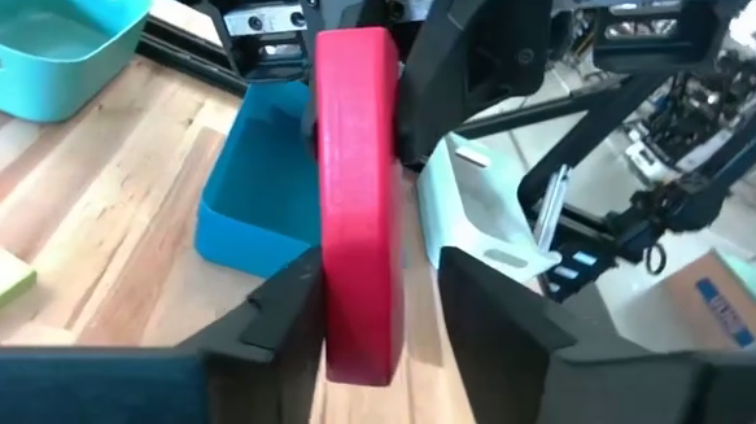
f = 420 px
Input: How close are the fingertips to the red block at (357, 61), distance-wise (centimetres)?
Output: 5.2cm
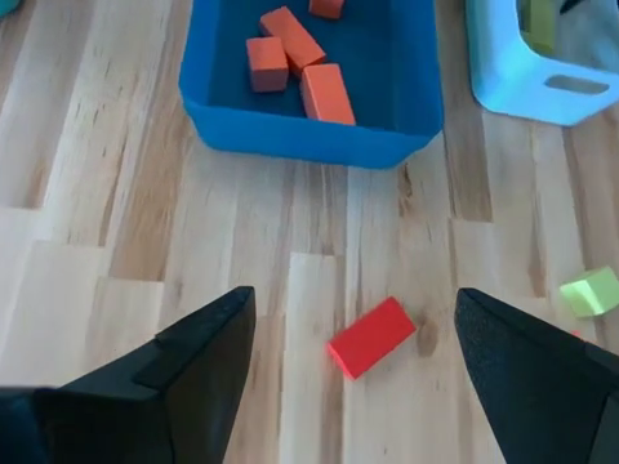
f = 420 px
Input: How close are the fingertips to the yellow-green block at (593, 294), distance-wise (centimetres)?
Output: 30.4cm
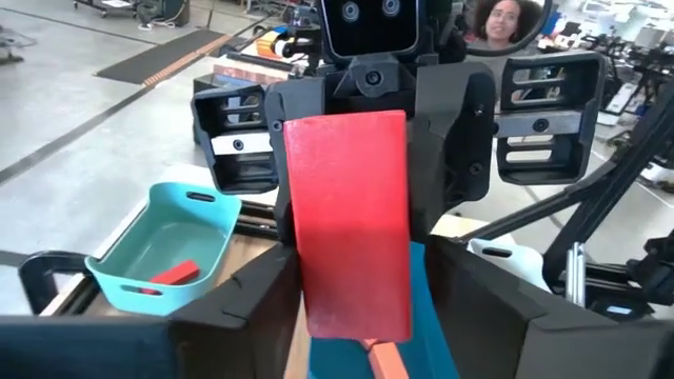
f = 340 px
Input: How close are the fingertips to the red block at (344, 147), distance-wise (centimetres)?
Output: 4.1cm
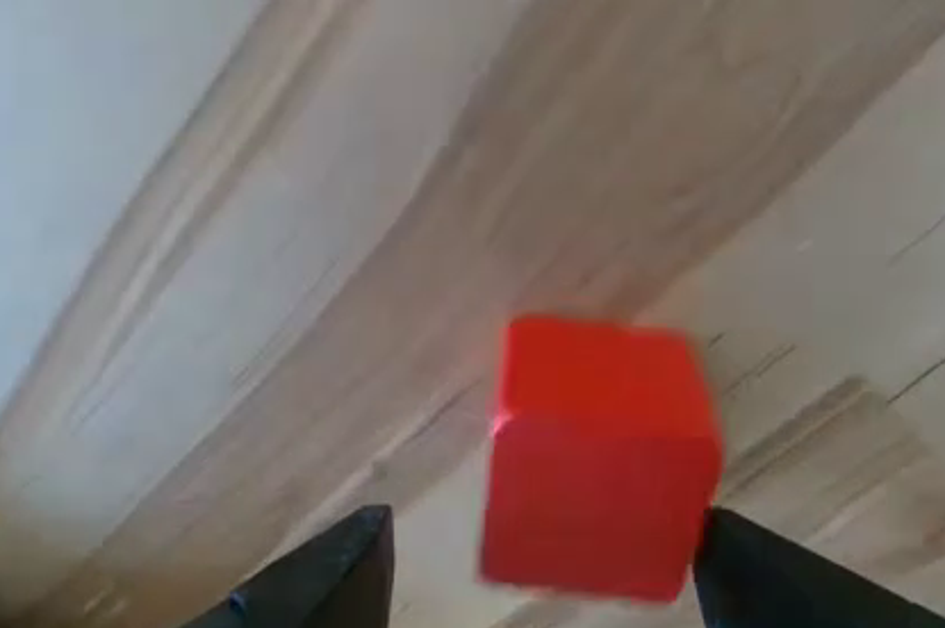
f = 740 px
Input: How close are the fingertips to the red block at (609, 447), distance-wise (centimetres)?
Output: 2.6cm
